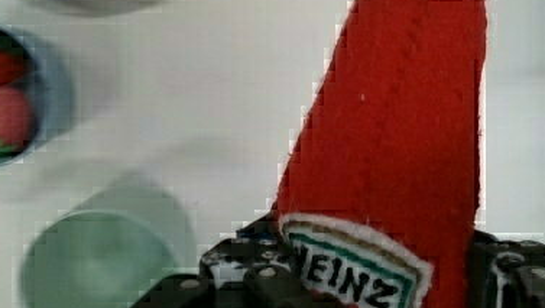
Operator: In this picture, how far from the camera is the spot at (70, 57)? (Unit: cm)
Robot: Roughly 37.4 cm from the viewpoint.
Operator: how far away is the spot at (288, 44) from the camera in this shot
(Unit: cm)
Robot: 38.0 cm, roughly.
Operator: please estimate depth for the spot at (243, 23)
(Unit: cm)
Robot: The depth is 38.2 cm.
Operator: Estimate depth: the spot at (166, 33). (Unit: cm)
Robot: I'd say 38.0 cm.
Operator: depth of the spot at (521, 123)
(Unit: cm)
Robot: It's roughly 36.7 cm from the lens.
Operator: How far is the spot at (227, 169) from where the picture was taken? (Unit: cm)
Robot: It's about 37.0 cm away.
